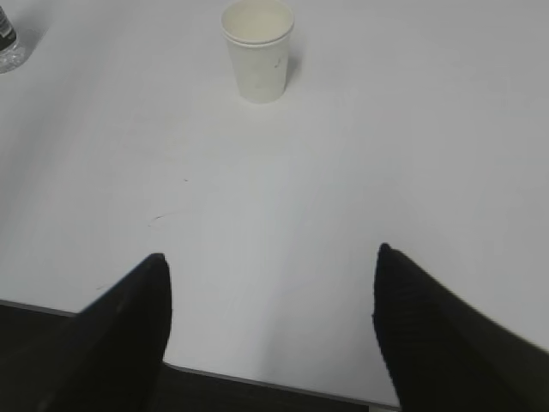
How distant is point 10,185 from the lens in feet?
1.35

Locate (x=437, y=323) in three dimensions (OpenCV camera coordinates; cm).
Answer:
(3.2, 2.7, 8.5)

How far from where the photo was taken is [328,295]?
1.133ft

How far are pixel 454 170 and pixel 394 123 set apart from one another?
0.08 m

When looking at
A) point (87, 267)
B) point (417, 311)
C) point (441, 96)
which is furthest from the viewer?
point (441, 96)

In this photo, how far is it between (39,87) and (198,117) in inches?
7.60

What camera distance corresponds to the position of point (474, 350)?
0.07 meters

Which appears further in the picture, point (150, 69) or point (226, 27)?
point (150, 69)

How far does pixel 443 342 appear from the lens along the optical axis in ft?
0.27

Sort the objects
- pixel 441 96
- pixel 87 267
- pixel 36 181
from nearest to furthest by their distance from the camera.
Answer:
pixel 87 267
pixel 36 181
pixel 441 96

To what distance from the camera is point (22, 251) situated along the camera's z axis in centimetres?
37.1

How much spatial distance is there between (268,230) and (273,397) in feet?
0.44

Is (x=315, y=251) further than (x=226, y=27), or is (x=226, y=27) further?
(x=226, y=27)

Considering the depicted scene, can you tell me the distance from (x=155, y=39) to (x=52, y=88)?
13.5 cm

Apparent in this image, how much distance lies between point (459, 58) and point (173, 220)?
0.38 meters

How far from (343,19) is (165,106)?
0.26m

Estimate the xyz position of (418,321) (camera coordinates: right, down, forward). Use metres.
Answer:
(0.031, 0.029, 0.093)

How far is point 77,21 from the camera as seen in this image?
553mm

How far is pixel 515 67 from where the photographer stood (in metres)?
0.49

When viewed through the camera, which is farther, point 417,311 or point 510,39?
point 510,39

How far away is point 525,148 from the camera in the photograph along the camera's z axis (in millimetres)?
427

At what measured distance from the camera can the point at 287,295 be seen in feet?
1.14

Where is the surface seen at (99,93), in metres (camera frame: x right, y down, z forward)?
(-0.201, -0.111, 0.481)
